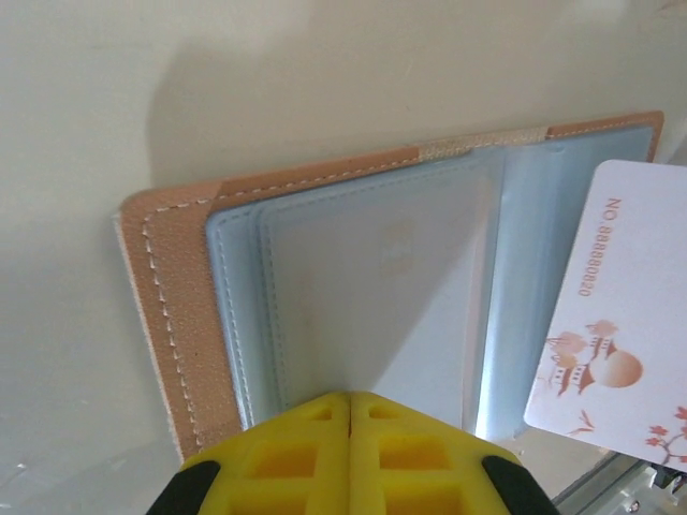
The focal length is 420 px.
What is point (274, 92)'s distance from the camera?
2.86 inches

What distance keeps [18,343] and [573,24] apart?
0.137 meters

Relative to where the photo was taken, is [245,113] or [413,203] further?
[413,203]

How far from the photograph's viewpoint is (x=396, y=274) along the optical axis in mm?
96

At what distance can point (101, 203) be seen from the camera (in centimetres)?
6.4

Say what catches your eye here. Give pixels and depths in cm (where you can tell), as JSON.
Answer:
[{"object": "pale credit card", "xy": [617, 311]}, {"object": "card holder", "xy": [172, 311], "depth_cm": 7.3}]

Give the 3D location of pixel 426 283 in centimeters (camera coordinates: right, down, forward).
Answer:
(2.0, 0.7, 10.2)

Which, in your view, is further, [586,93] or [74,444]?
[586,93]

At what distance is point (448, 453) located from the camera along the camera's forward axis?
66 millimetres

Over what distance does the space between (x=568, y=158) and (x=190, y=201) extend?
0.100 meters

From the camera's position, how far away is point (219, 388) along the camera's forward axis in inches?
3.25

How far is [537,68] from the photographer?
104 mm

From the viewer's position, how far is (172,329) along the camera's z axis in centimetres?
7.4

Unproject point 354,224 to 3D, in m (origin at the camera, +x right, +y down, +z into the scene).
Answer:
(0.002, -0.006, 0.085)

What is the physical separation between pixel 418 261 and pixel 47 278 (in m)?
0.071

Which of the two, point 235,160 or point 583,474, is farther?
point 583,474

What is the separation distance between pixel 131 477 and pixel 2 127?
0.219ft

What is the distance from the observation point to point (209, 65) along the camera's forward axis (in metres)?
0.066
